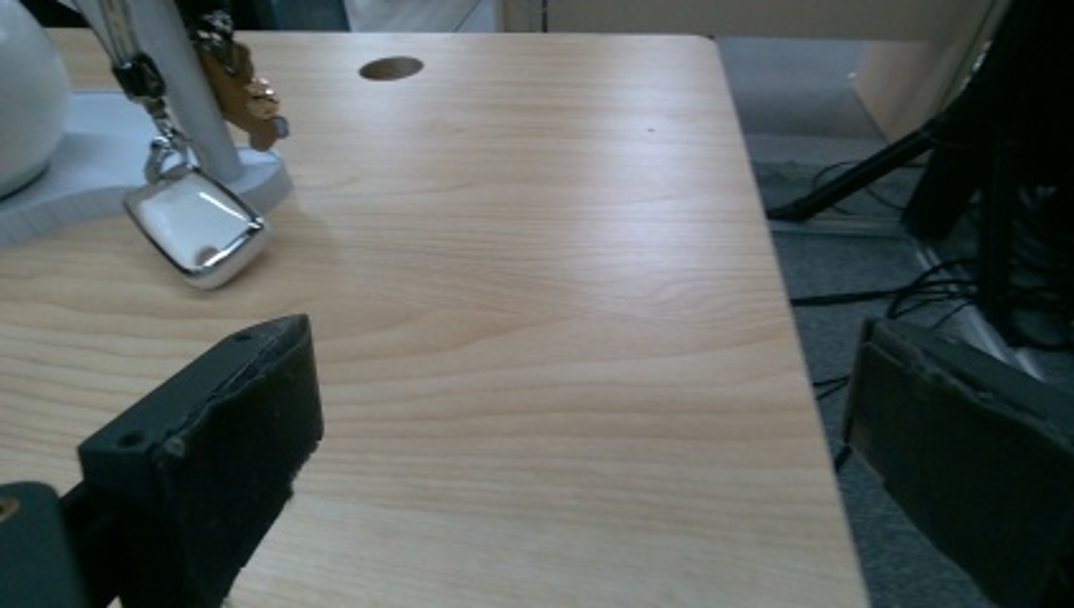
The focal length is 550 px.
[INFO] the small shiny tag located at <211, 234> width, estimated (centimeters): 4
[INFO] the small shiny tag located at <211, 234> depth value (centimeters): 24
